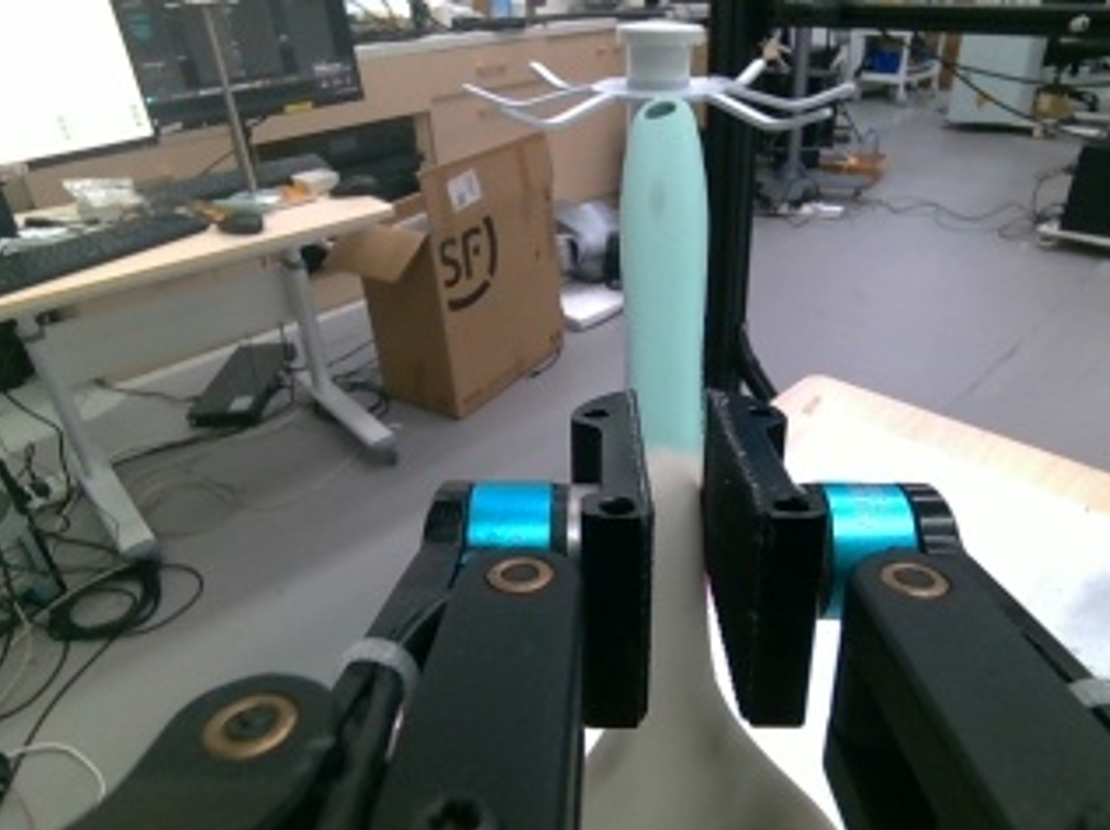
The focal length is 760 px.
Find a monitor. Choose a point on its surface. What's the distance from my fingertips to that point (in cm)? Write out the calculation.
Where the fingertips would meet: pixel (664, 471), depth ~ 11.4 cm
Monitor: pixel (285, 50), depth ~ 169.4 cm
Forward = object depth - fingertip depth = 169.4 - 11.4 = 158.0 cm
Right of the fingertips ~ -71.4 cm
Down from the fingertips ~ -83.8 cm
Distance = sqrt(forward**2 + right**2 + down**2) = sqrt(158.0**2 + (-71.4)**2 + (-83.8)**2) = 192.6 cm
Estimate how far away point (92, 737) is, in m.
1.25
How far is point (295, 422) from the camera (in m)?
2.12
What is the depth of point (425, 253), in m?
1.85
